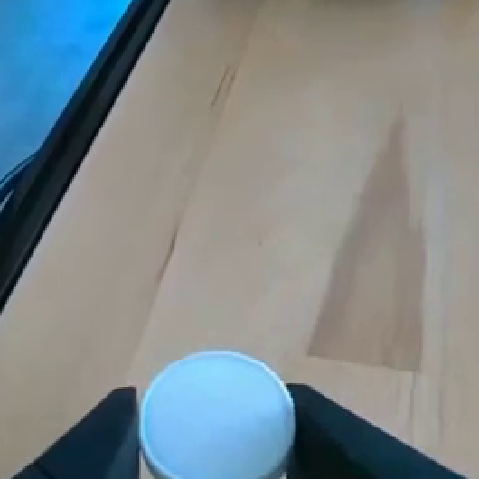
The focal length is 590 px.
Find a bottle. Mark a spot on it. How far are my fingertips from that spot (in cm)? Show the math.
Where the fingertips would meet: at (218, 408), depth ≈ 10.9 cm
Bottle: at (216, 420), depth ≈ 9.4 cm
Forward = object depth - fingertip depth = 9.4 - 10.9 = -1.5 cm
Right of the fingertips ≈ -0.2 cm
Down from the fingertips ≈ -0.1 cm
Distance = sqrt(forward^2 + right^2 + down^2) = sqrt((-1.5)^2 + (-0.2)^2 + (-0.1)^2) = 1.5 cm
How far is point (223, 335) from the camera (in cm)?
17.8
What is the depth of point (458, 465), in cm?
14.4
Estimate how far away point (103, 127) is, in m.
0.255
